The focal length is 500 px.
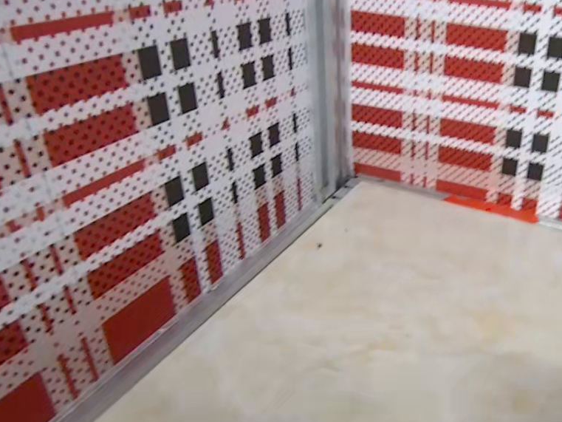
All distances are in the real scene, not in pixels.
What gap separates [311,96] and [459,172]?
197mm

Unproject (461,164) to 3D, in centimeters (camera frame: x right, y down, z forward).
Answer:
(21.9, -5.4, 57.7)

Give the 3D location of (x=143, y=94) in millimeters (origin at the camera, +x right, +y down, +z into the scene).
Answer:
(-95, -82, 425)

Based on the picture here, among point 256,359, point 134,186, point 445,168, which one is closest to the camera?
point 256,359

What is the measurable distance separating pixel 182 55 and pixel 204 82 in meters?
0.032

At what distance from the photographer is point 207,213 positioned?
51.1cm

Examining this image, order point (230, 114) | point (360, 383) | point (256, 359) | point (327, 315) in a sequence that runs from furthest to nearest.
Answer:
1. point (230, 114)
2. point (327, 315)
3. point (256, 359)
4. point (360, 383)

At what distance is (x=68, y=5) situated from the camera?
0.363 metres

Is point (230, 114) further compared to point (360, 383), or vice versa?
point (230, 114)

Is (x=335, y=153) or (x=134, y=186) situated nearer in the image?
(x=134, y=186)

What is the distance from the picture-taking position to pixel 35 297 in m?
0.393

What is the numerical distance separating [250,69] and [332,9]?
0.397 feet

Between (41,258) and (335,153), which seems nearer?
(41,258)

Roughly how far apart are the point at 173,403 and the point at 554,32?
456mm

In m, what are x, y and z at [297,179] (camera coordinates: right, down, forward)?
(0.026, -0.035, 0.625)

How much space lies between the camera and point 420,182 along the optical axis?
0.619 meters

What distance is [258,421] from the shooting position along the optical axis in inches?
13.19

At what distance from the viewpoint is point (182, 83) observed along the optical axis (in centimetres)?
45.1

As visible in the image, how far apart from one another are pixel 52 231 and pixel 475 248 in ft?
1.117

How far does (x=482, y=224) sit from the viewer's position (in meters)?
0.498

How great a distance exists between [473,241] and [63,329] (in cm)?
34.7

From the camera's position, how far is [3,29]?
0.339 meters

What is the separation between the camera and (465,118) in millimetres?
549
